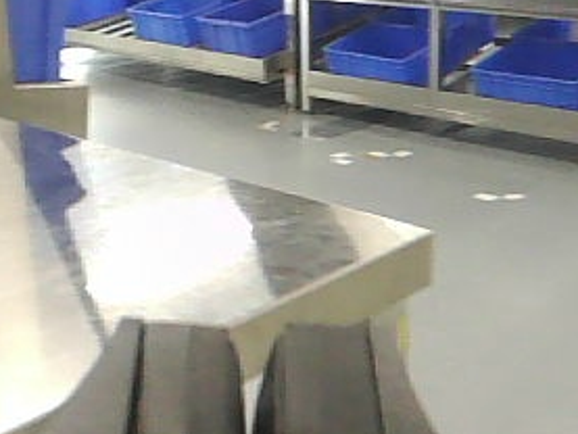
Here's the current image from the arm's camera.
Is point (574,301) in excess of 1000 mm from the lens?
Yes
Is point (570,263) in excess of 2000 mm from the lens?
Yes
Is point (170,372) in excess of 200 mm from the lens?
No
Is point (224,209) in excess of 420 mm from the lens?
Yes
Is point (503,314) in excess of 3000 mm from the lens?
No
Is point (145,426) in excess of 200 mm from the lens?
No
